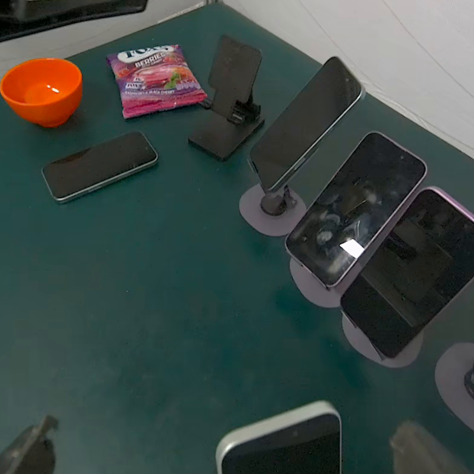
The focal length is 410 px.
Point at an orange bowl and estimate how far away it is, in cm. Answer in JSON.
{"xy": [39, 84], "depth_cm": 62.1}
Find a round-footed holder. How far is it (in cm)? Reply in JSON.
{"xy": [273, 225], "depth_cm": 51.7}
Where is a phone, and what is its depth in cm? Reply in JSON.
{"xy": [277, 460], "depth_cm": 22.0}
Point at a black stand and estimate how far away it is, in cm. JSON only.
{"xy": [233, 119], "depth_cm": 57.4}
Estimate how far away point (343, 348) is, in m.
0.423
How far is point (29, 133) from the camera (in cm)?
60.7
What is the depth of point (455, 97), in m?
0.610
